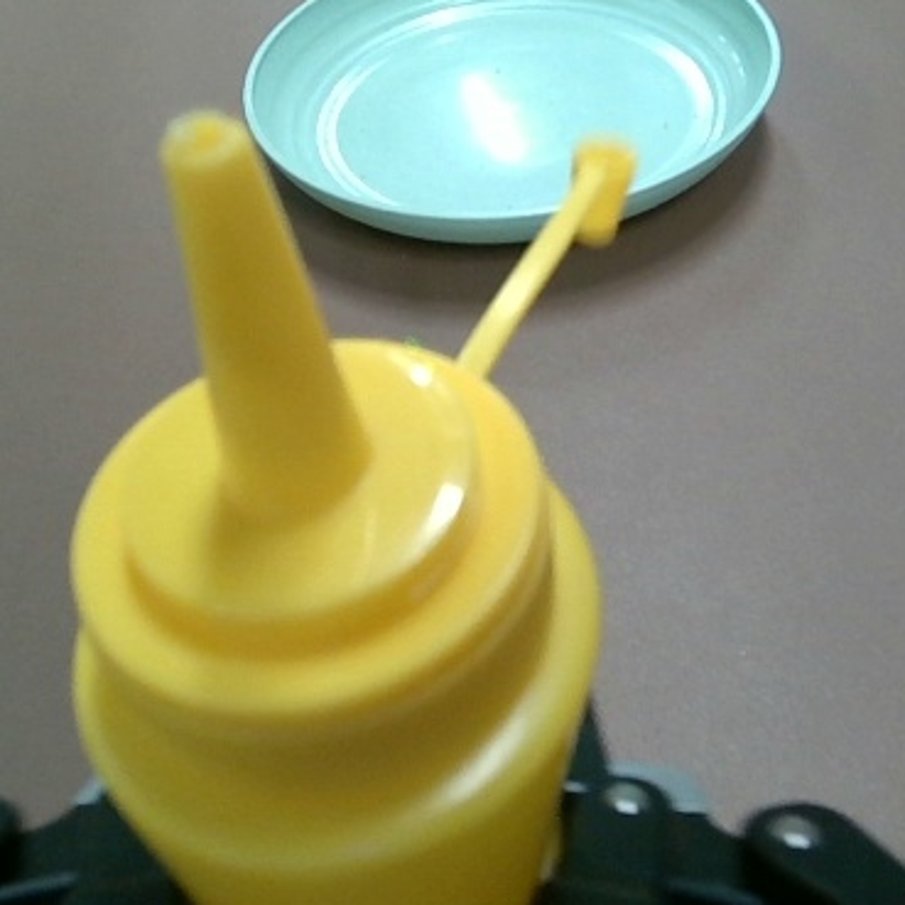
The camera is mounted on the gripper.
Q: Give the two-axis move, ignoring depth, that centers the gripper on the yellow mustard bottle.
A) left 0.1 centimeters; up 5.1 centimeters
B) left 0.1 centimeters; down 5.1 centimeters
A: A
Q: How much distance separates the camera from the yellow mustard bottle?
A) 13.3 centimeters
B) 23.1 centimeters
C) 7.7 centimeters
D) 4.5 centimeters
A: C
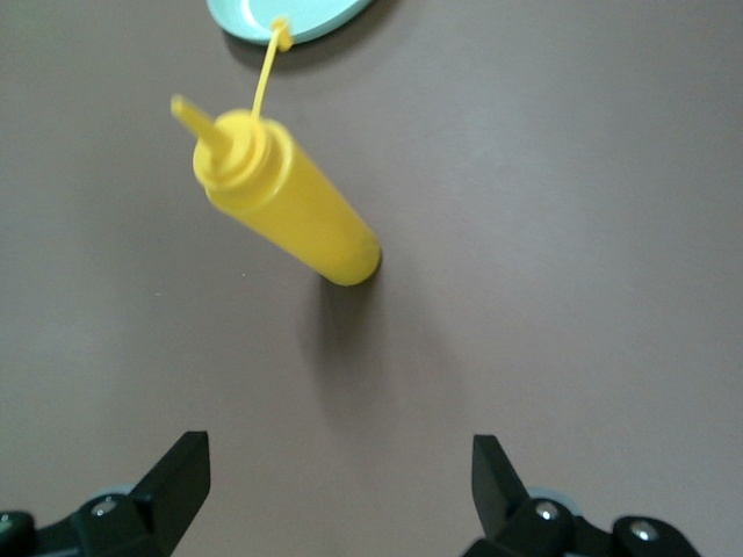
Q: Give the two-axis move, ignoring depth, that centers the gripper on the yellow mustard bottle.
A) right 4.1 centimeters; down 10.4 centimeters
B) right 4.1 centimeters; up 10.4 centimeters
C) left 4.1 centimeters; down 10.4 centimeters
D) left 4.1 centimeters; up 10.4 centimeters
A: D
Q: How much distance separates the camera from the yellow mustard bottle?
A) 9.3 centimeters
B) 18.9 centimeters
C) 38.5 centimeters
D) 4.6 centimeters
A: B
